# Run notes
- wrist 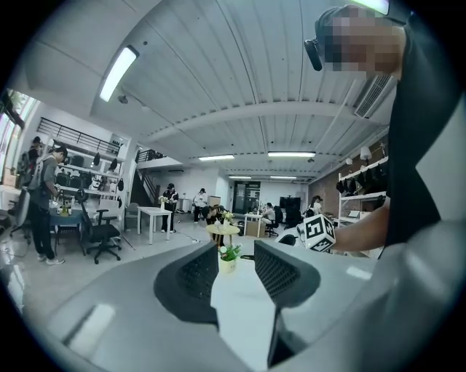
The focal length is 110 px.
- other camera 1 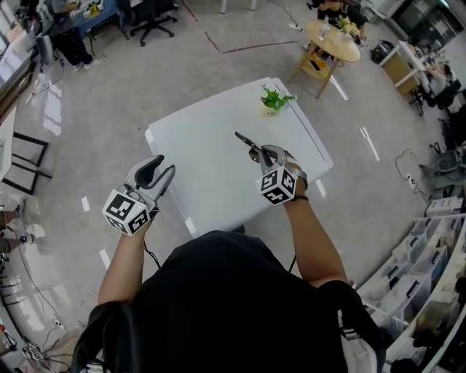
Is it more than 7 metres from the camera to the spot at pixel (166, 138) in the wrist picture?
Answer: No
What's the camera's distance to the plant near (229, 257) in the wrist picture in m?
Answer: 0.6
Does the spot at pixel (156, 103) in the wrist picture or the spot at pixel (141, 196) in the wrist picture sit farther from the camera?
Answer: spot at pixel (141, 196) in the wrist picture
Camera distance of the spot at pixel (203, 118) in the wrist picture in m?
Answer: 2.0
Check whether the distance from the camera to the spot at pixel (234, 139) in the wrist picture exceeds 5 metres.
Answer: No
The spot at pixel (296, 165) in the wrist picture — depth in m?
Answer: 4.1
